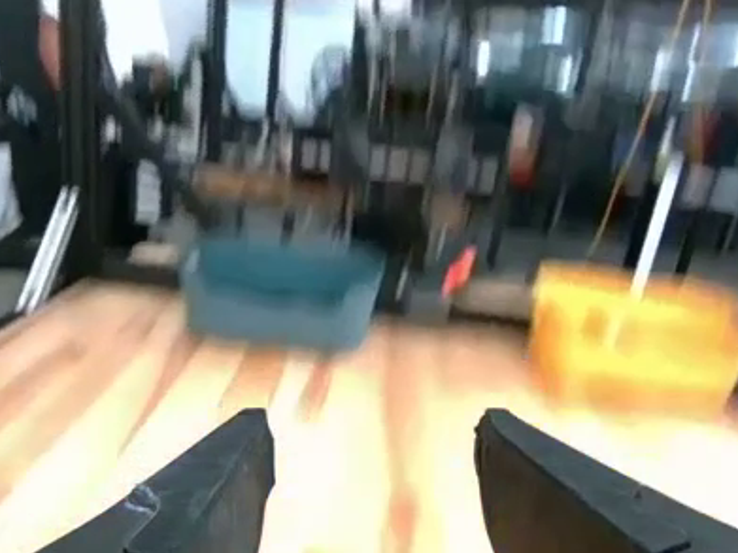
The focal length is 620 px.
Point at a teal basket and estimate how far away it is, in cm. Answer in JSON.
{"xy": [255, 304], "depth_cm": 58.9}
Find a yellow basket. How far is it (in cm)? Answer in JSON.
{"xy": [678, 327], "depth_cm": 67.9}
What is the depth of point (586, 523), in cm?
7.1
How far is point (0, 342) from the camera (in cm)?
56.2
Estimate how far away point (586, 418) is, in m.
0.549
